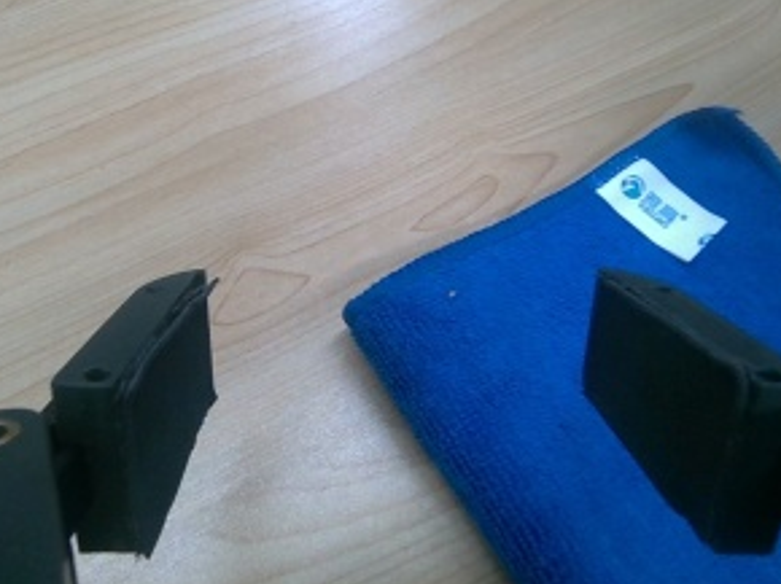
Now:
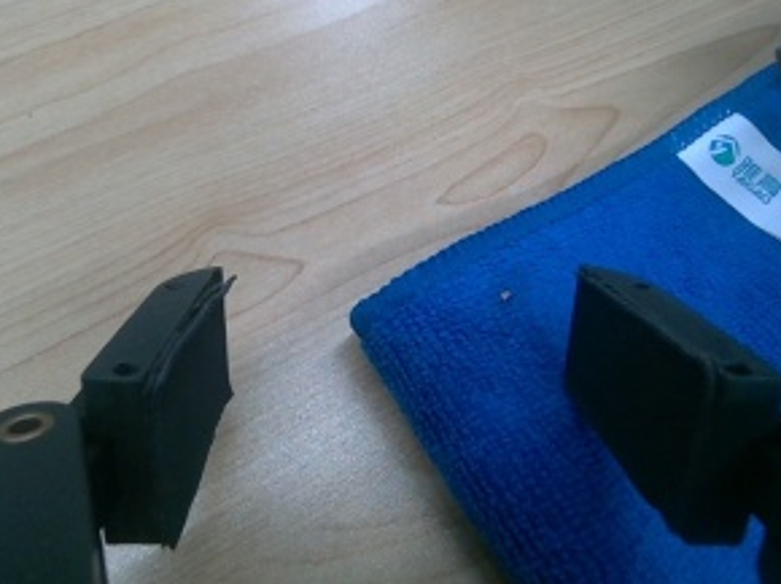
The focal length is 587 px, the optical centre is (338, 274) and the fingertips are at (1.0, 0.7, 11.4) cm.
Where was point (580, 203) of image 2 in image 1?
[518, 228]
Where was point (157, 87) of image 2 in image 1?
[198, 144]
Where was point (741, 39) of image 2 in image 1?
[658, 96]
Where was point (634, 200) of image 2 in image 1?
[561, 226]
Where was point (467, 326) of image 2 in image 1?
[424, 317]
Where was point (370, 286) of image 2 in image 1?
[357, 290]
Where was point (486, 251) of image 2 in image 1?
[440, 263]
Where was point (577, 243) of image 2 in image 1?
[515, 258]
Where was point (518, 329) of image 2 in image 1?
[463, 318]
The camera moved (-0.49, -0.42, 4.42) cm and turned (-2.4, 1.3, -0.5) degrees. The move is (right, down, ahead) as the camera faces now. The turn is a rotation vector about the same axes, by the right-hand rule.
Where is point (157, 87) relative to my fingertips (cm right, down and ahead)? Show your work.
Match in image 1: (198, 144)
Lens distortion: small
With the camera's turn undone = (198, 144) rotated by (2.4, -1.3, 0.5) degrees = (184, 116)
Disparity in y = 116 - 87 = 29 px
Pixels from centre = 116 - 274 = -158 px
Depth = (focal length × move down - pixels from centre × move ahead) / disparity = (587 × (-0.42) - (-158) × 4.42) / 29 = (-246.54 - (-698.36)) / 29 = 451.82 / 29 = 15.6 cm
Right of the camera = (x - centre x) × depth / focal length = (157 - 338) × 15.6 / 587 = -4.8 cm
Down from the camera = (y - centre y) × depth / focal length = (87 - 274) × 15.6 / 587 = -5.0 cm
From the fingertips = (right, down, depth) - fingertips = (-4.8, -5.0, 15.6) - (1.0, 0.7, 11.4) = (-5.8, -5.7, 4.2) cm
Between the fingers? no
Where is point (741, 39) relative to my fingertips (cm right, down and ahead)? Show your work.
Match in image 1: (658, 96)
Lens distortion: small
With the camera's turn undone = (658, 96) rotated by (2.4, -1.3, 0.5) degrees = (647, 74)
Disparity in x = 647 - 741 = -94 px
Pixels from centre = 647 - 338 = 309 px
Depth = (focal length × move right - pixels from centre × move ahead) / disparity = (587 × (-0.49) - 309 × 4.42) / (-94) = (-287.63 - 1365.78) / (-94) = -1653.41 / (-94) = 17.6 cm
Right of the camera ≈ 12.2 cm
Down from the camera ≈ -7.2 cm
From the fingertips = (right, down, depth) - fingertips = (12.2, -7.2, 17.6) - (1.0, 0.7, 11.4) = (11.2, -7.9, 6.2) cm
Between the fingers? no
